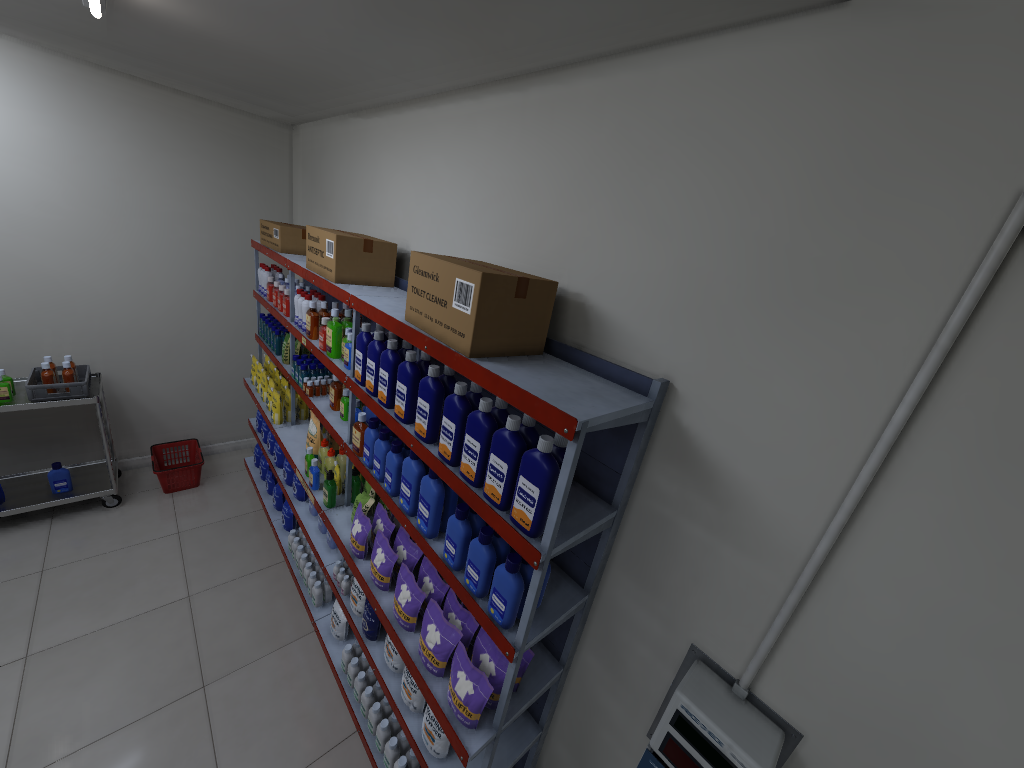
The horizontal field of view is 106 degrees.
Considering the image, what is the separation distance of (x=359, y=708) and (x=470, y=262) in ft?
6.660

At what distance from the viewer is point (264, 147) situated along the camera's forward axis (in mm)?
2940

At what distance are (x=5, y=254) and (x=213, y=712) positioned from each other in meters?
2.908

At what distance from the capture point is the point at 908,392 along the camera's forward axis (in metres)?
0.703

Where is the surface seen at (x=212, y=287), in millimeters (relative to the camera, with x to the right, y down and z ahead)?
(-2376, -766, 3045)

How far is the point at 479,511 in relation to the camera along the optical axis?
3.520 feet

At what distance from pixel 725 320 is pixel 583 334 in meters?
0.416

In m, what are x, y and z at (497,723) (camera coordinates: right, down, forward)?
(-0.043, 1.016, 1.148)

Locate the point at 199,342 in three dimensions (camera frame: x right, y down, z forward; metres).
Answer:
(-2.540, -0.337, 3.120)

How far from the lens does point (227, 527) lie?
9.073ft

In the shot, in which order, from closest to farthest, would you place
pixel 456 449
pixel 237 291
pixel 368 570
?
pixel 456 449, pixel 368 570, pixel 237 291

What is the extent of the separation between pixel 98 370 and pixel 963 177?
4.330 metres

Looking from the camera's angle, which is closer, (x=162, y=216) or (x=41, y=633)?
(x=41, y=633)

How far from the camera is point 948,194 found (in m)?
0.655

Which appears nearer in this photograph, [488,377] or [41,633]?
[488,377]

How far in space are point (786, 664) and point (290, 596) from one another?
2579 mm

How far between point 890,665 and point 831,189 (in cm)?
96.2

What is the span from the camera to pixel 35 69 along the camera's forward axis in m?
2.159

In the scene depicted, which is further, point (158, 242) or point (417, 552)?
point (158, 242)

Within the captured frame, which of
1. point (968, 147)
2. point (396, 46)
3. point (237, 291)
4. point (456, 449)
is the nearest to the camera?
point (968, 147)

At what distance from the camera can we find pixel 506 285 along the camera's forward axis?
1045mm

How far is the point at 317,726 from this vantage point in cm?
180.5

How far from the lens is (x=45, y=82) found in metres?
2.196
